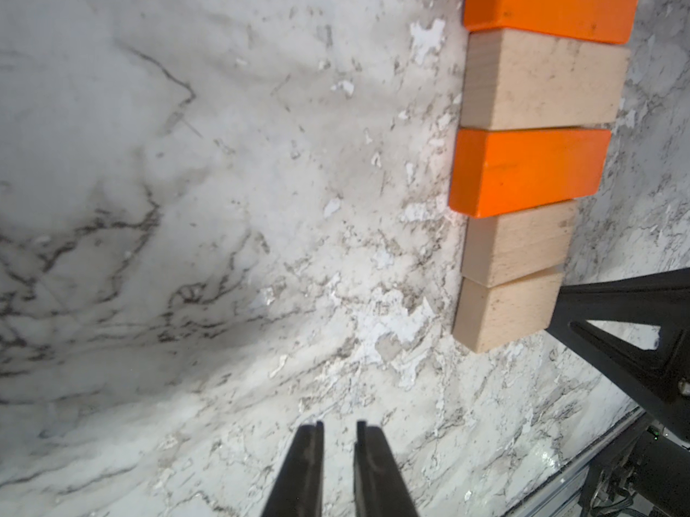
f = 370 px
Query: How far must the arm move sideways so the gripper is aligned with the tan block at (540, 81)?
Result: 7.4 cm to the right.
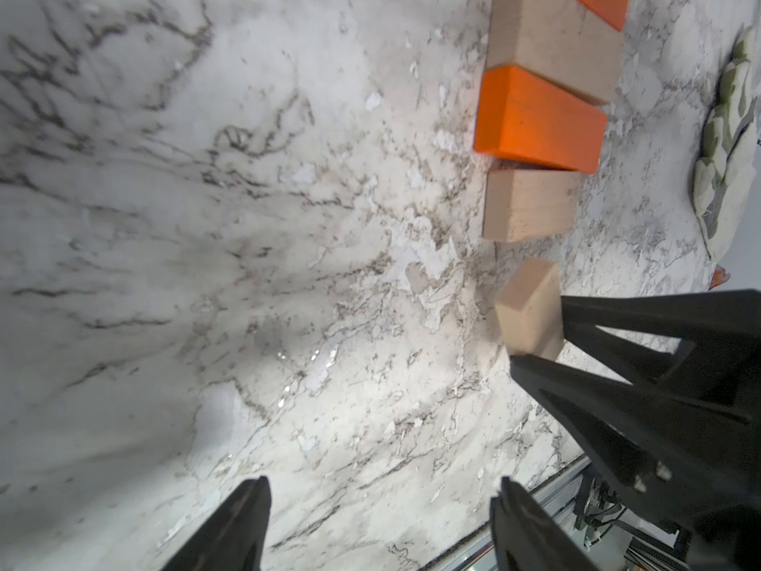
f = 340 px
Query: How far must the arm move sideways so the gripper is aligned with the small block at (530, 302)?
Result: 6.5 cm to the right.
